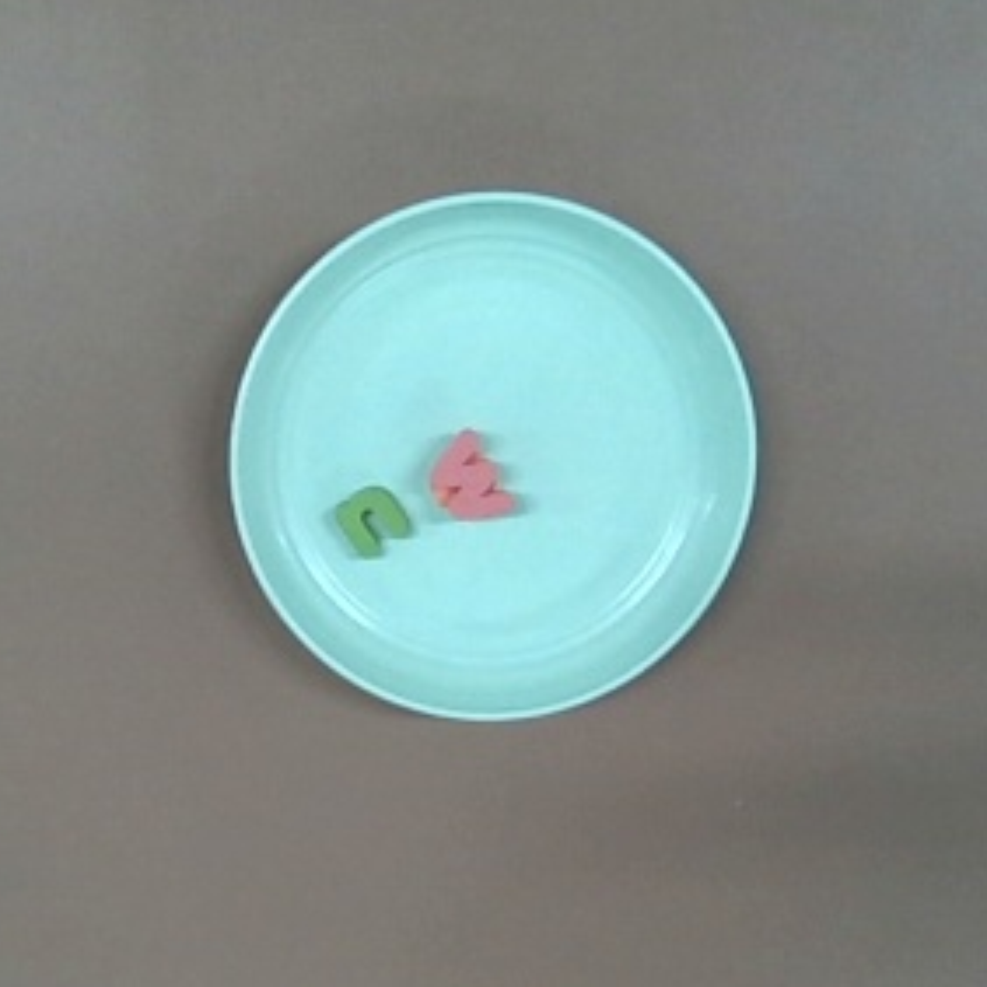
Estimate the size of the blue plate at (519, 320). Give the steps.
Physical size ≈ 19.9 cm
Edges: (493, 194), (493, 719)
Apparent size = 719 − 194 = 525 px
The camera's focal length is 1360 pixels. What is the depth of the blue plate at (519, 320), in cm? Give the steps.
Depth = focal length × physical size ÷ apparent size = 1360 × 19.9 ÷ 525 = 51.6 cm
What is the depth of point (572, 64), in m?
0.496
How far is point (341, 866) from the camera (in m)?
0.580
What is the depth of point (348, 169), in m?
0.506
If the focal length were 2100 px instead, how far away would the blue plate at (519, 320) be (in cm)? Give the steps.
Depth = focal length × physical size ÷ apparent size = 2100 × 19.9 ÷ 525 = 79.6 cm
